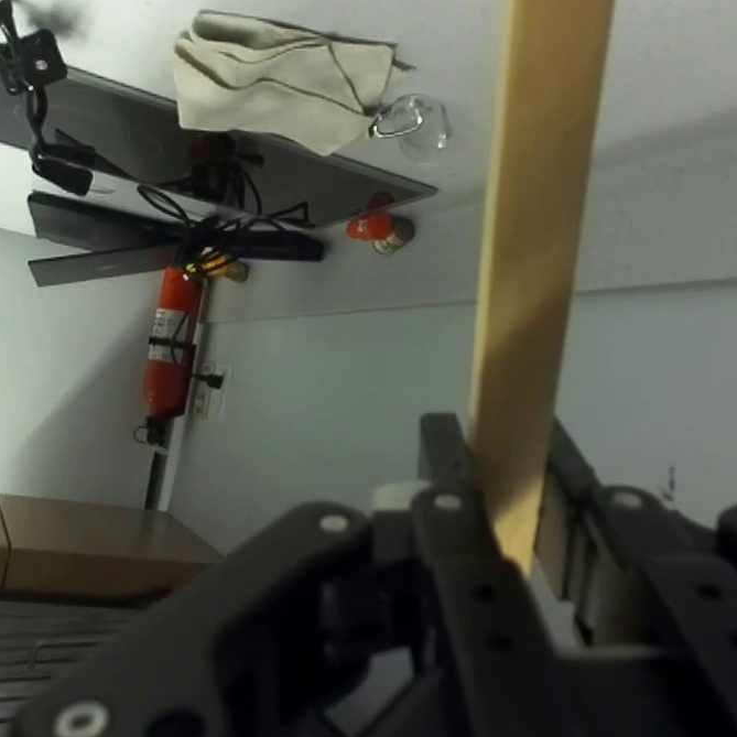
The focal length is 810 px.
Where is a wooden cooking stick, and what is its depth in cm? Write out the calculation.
Position in the image: (516, 411)
Opposite edges: (480, 259), (574, 269)
Size in pixels = sqrt((574 - 480)**2 + (269 - 259)**2) = 95 px
Actual size ~ 1.5 cm
Distance = focal length * actual size / size in pixels = 810 * 1.5 / 95 = 12.8 cm
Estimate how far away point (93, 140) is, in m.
0.851
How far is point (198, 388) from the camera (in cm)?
163.4
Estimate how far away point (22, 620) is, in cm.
106.2
